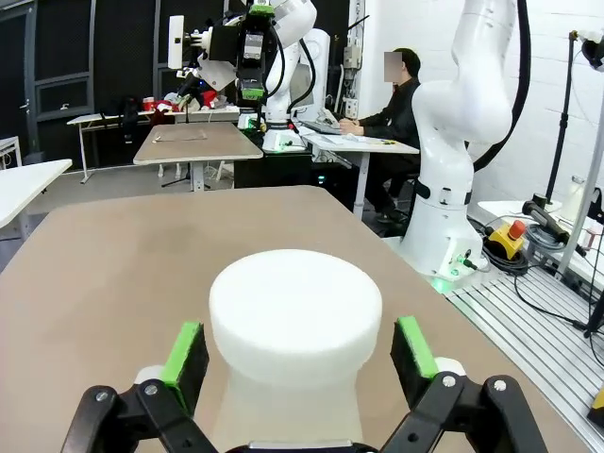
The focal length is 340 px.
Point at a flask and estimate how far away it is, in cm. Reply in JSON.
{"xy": [294, 350], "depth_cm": 7.8}
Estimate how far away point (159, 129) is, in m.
2.132
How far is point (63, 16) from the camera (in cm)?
285.9
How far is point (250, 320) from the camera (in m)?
0.085
